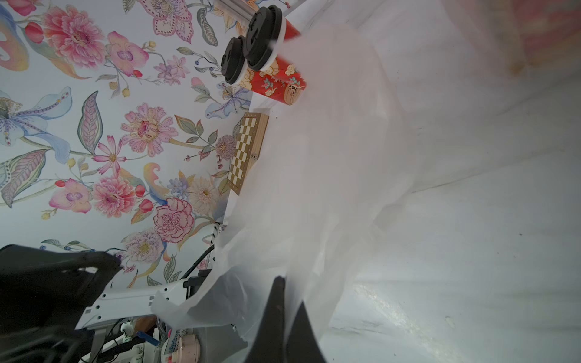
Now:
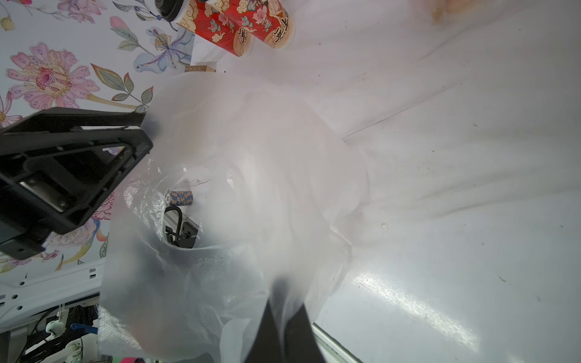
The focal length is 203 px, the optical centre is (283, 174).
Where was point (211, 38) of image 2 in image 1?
[265, 93]
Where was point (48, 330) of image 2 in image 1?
[122, 330]
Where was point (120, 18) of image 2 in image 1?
[199, 78]
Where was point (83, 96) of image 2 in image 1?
[166, 140]
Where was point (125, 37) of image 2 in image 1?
[200, 92]
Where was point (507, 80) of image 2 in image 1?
out of view
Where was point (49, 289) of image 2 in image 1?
[119, 308]
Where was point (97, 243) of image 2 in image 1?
[163, 262]
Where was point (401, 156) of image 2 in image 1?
[470, 233]
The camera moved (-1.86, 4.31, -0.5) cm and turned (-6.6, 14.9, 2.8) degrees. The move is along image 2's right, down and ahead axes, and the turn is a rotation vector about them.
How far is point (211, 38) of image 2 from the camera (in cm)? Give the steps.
Same point in image 1: (265, 93)
Lens distortion: small, but non-square pixels can throw off triangulation
Depth ≈ 41.3 cm
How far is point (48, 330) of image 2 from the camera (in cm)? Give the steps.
Same point in image 1: (122, 330)
Lens distortion: small, but non-square pixels can throw off triangulation
Depth ≈ 81.1 cm
